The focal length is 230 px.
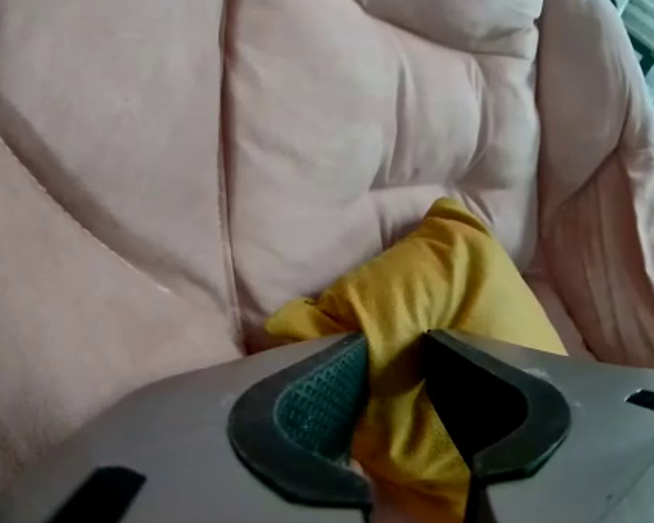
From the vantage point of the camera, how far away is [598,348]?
0.559 ft

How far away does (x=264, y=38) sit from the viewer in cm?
10.0

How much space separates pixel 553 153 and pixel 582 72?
0.12 meters

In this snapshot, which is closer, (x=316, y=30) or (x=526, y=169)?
(x=316, y=30)

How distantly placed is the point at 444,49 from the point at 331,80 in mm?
132

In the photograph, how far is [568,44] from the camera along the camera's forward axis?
10.8 cm

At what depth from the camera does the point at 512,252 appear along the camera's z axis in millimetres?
221

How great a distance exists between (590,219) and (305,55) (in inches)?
13.68

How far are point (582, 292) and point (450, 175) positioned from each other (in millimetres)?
232

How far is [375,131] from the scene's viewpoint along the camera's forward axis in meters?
0.15

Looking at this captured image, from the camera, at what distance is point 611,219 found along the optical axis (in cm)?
14.5

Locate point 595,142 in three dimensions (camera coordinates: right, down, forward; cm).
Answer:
(31.3, -13.2, 14.0)

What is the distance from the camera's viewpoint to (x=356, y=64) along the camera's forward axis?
12.1 cm

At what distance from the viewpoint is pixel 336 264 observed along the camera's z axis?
17.0 cm

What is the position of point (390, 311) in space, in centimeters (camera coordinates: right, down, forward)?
(2.8, 2.4, 10.6)

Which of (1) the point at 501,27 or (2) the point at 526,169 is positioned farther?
(2) the point at 526,169

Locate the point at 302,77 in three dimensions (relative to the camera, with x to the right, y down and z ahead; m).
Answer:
(-0.020, -0.104, 0.114)

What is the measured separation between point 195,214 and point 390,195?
146 mm

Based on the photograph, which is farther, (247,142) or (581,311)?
(581,311)

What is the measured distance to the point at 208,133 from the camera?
0.11 meters

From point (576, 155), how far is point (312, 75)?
313mm
